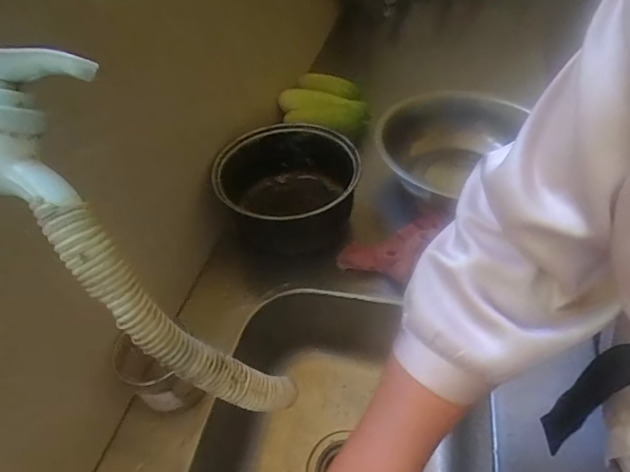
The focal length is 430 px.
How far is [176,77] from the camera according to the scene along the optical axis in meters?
0.80

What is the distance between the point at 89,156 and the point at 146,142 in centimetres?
17.2

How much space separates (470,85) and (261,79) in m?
0.82

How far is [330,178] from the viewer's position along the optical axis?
29.73 inches

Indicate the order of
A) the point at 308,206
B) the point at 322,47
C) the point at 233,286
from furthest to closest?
the point at 322,47
the point at 308,206
the point at 233,286

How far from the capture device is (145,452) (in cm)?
46.5

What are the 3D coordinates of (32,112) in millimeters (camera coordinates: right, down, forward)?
(-134, -59, 206)

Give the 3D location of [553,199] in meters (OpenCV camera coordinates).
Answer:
(0.140, -0.021, 0.255)

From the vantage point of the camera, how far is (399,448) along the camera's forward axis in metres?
0.28

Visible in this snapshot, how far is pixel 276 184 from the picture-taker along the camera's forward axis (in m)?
0.74

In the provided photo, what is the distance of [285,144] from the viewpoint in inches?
27.59

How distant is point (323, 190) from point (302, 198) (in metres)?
0.04

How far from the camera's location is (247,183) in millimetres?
723

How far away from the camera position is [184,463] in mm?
454

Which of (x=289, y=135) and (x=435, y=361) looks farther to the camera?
(x=289, y=135)

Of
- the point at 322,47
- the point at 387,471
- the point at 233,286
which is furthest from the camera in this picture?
the point at 322,47

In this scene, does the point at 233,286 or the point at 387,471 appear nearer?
the point at 387,471

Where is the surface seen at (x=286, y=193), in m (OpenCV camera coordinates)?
(-0.050, -0.074, 0.752)

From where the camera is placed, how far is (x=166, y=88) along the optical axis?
33.02 inches

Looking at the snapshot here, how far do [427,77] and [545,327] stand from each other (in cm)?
120.4

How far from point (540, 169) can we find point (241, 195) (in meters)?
0.54

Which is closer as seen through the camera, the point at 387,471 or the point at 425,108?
the point at 387,471

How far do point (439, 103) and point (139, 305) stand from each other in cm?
67.8
